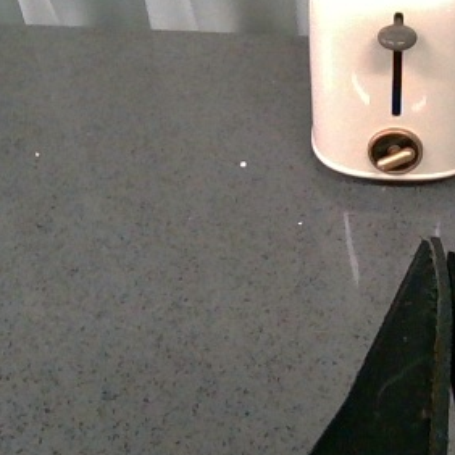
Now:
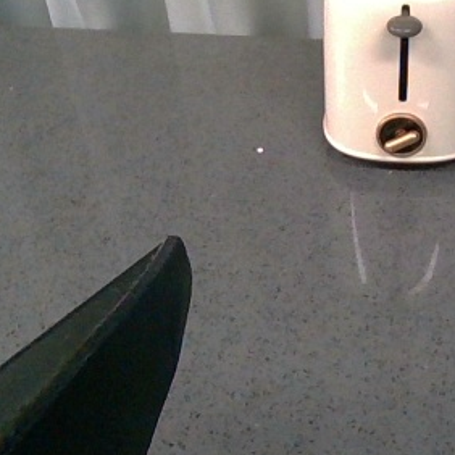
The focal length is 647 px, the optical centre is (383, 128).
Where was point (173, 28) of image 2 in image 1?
[153, 24]
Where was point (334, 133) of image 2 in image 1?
[323, 148]
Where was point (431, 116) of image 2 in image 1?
[427, 132]
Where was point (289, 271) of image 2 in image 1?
[272, 308]
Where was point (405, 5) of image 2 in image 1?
[398, 13]
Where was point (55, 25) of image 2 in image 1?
[27, 21]
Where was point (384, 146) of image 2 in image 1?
[377, 163]
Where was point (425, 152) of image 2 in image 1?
[420, 169]
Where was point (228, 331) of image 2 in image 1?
[203, 381]
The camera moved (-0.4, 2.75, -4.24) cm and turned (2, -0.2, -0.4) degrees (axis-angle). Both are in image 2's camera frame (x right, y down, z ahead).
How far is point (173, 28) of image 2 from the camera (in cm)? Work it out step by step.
Same point in image 1: (153, 24)
Lens distortion: small
Without the rotation = (153, 24) rotated by (-2, 0.2, 0.4) degrees = (157, 46)
Parallax in y = 46 − 28 = 18 px
Pixels from centre = 46 − 128 = -82 px
Depth = (focal length × move down − pixels from centre × move ahead) ÷ parallax = (647 × 2.75 − (-82) × (-4.24)) ÷ 18 = (1779.25 − 347.68) ÷ 18 = 1431.57 ÷ 18 = 79.5 cm
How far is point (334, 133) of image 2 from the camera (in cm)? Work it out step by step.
Same point in image 1: (323, 148)
Lens distortion: small
Without the rotation = (323, 148) rotated by (-2, 0.2, 0.4) degrees = (325, 170)
Parallax in y = 170 − 133 = 37 px
Pixels from centre = 170 − 128 = 42 px
Depth = (focal length × move down − pixels from centre × move ahead) ÷ parallax = (647 × 2.75 − 42 × (-4.24)) ÷ 37 = (1779.25 − (-178.08)) ÷ 37 = 1957.33 ÷ 37 = 52.9 cm
